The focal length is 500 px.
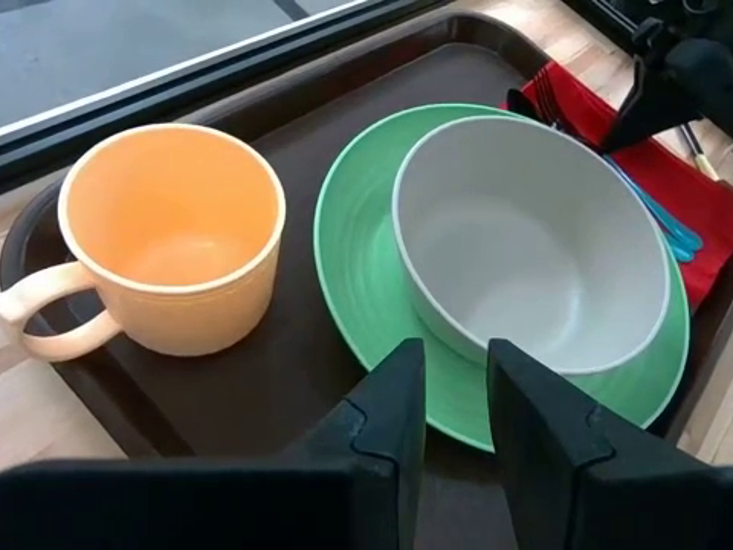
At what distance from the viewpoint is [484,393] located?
29.4 centimetres

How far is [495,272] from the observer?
33.8 centimetres

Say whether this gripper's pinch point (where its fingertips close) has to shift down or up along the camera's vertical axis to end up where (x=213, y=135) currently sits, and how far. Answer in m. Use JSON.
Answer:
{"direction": "up", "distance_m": 0.085}

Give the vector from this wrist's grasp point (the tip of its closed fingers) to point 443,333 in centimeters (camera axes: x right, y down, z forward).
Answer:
(2.3, 1.3, 17.0)

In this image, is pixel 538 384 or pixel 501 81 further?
pixel 501 81

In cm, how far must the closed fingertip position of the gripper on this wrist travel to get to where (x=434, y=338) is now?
19.9

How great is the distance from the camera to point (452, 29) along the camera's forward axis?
47.2 centimetres

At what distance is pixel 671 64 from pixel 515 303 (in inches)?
7.32

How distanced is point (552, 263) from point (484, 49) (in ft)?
0.849

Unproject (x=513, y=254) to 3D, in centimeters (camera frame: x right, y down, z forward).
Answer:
(10.5, -1.5, 34.4)

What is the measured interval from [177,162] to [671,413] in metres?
0.325

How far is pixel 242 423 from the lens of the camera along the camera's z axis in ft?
0.883

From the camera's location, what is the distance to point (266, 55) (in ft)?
1.258

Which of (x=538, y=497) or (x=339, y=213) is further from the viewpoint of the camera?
(x=339, y=213)

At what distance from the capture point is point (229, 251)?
294 millimetres

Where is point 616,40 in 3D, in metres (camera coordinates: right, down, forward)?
(0.290, -0.273, 0.547)

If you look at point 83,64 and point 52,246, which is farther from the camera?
point 83,64

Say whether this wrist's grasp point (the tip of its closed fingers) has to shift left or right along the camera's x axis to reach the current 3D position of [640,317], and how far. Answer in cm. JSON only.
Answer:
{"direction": "right", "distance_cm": 13.9}

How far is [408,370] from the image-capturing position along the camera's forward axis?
0.284 ft

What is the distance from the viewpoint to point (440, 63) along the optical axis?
0.456 metres

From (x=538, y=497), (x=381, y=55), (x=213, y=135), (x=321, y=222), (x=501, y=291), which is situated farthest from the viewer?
(x=381, y=55)

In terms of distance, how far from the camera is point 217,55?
378 millimetres

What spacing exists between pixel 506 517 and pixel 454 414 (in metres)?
0.066

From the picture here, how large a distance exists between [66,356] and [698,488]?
0.260 meters

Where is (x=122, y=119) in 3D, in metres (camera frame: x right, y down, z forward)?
(-0.154, -0.099, 0.332)

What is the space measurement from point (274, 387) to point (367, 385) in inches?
8.33

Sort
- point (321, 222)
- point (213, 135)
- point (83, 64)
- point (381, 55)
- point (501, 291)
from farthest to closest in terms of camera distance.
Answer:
point (83, 64) → point (381, 55) → point (501, 291) → point (321, 222) → point (213, 135)
